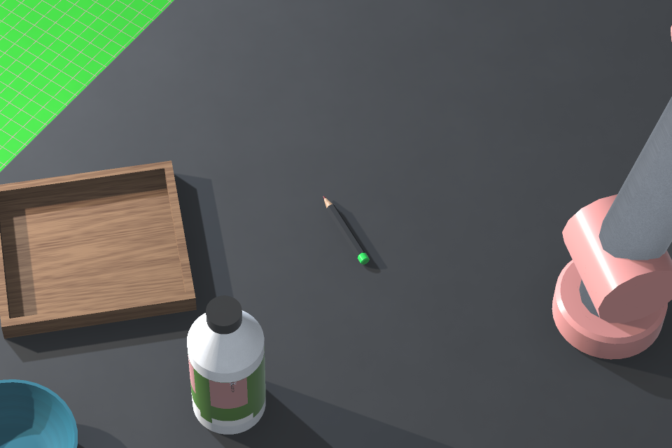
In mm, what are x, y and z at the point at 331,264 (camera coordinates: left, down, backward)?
(4, 38, -1762)

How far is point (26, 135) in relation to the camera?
9.642ft

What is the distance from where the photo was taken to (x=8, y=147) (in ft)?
9.596

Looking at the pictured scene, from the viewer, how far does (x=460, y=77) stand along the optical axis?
1895 millimetres

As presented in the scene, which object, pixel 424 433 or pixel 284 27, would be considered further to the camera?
pixel 284 27

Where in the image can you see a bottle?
(227,367)

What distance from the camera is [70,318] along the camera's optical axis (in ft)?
5.587

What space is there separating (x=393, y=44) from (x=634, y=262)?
0.424m

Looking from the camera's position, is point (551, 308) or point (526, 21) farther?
point (526, 21)

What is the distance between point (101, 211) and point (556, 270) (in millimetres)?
437

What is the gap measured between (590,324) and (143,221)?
0.434 metres

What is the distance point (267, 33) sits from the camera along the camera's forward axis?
1.925 metres

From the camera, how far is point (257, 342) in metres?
1.579

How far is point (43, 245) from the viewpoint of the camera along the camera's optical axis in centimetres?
176.5

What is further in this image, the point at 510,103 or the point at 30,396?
the point at 510,103

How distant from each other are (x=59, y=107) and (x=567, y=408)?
1489 millimetres

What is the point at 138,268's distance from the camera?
1.752 m

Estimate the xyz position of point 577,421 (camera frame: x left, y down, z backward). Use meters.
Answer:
(-0.216, 0.177, -1.670)
